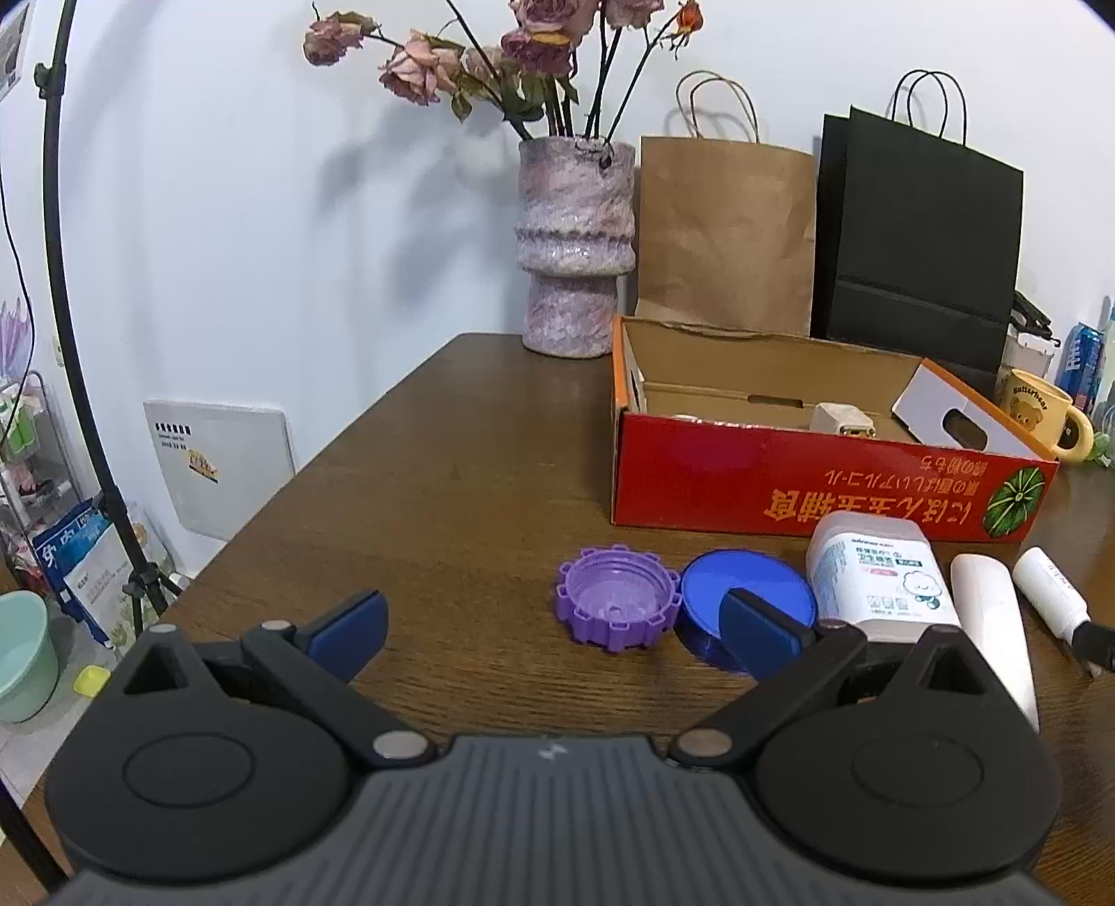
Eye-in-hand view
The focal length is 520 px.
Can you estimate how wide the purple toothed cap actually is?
5cm.
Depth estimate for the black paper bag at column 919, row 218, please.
42cm.
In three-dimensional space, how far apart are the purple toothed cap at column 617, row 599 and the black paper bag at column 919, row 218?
54cm.
